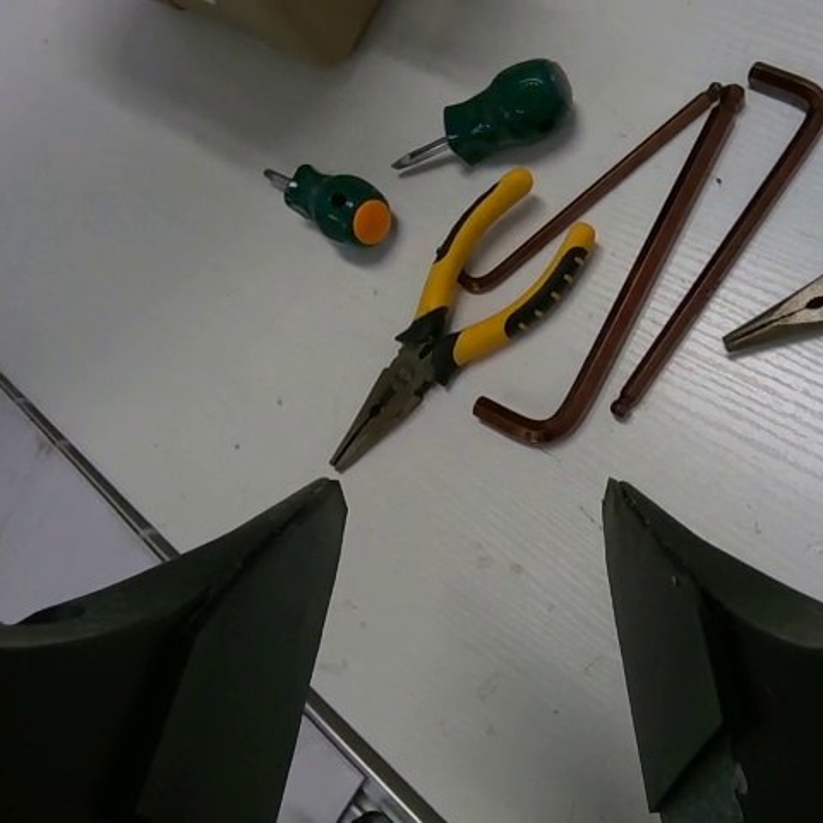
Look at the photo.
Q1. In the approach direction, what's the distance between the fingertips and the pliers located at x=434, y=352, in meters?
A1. 0.139 m.

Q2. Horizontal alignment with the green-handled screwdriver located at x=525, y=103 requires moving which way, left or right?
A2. Right.

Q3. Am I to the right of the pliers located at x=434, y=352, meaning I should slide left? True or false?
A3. True.

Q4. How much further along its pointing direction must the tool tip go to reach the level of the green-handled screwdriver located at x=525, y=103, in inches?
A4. 8.5 in.

